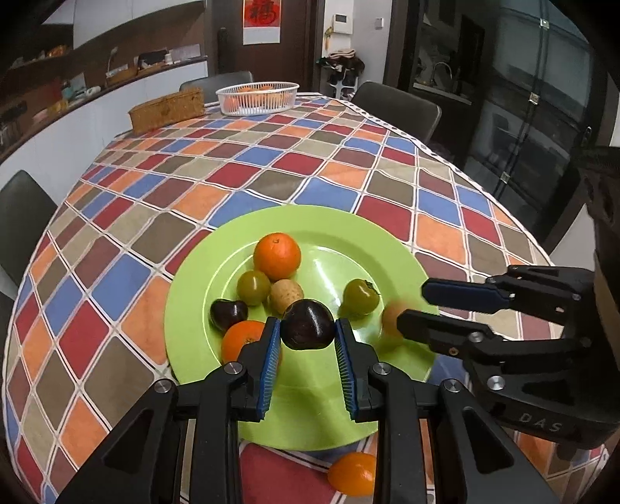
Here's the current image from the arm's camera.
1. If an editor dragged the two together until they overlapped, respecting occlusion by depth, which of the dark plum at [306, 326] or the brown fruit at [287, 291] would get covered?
the brown fruit
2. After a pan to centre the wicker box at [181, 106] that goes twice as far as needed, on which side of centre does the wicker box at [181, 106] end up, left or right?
right
